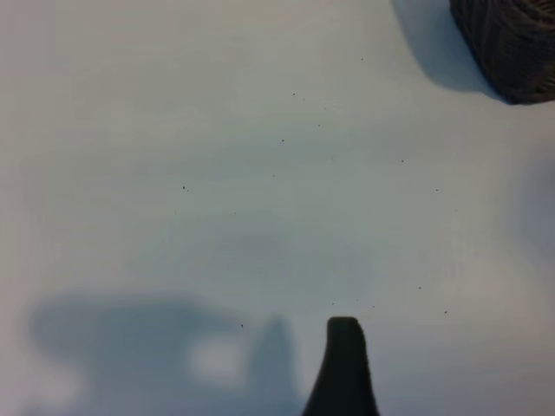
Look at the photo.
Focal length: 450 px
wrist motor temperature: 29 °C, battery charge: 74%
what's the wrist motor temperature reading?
29 °c
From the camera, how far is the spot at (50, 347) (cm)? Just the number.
24.4
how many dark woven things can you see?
just one
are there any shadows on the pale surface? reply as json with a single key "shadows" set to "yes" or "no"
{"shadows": "yes"}
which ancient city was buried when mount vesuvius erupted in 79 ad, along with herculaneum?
pompeii
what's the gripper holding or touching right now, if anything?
it doesn't look like it's holding anything.
